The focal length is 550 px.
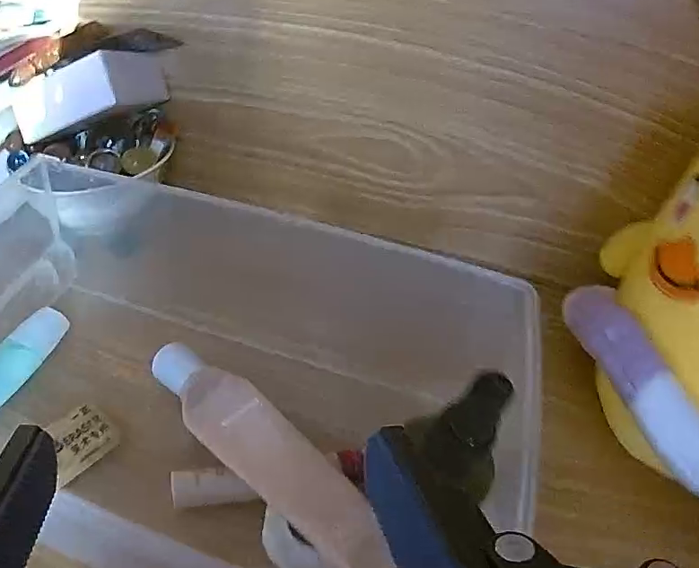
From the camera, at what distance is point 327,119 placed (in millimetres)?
334

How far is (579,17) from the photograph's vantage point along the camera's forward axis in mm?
263

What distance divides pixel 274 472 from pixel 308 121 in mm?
223

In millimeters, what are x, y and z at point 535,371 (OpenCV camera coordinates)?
(72, 32, 201)

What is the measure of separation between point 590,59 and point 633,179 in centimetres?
7.8

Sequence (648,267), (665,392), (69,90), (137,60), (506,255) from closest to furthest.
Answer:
(665,392)
(648,267)
(69,90)
(137,60)
(506,255)

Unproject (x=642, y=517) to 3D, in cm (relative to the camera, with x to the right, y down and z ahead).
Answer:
(15.9, 11.4, 24.1)

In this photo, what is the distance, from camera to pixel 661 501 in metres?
0.250

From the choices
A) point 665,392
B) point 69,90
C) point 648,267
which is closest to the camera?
point 665,392

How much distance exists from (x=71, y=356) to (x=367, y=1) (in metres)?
0.252

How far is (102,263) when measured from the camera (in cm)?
29.0

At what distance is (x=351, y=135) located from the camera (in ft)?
1.106

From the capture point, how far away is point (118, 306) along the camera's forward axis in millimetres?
286

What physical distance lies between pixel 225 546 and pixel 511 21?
11.56 inches

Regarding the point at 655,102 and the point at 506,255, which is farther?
the point at 506,255

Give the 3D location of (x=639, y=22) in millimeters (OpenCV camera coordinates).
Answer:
(170, -140, 254)

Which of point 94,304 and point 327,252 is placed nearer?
point 327,252

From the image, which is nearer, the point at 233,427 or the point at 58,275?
the point at 233,427

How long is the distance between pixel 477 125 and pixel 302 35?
115 millimetres

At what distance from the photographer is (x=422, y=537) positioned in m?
0.084

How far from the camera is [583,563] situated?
0.720 feet

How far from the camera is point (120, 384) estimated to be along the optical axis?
248 mm

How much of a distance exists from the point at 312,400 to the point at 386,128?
0.169 metres
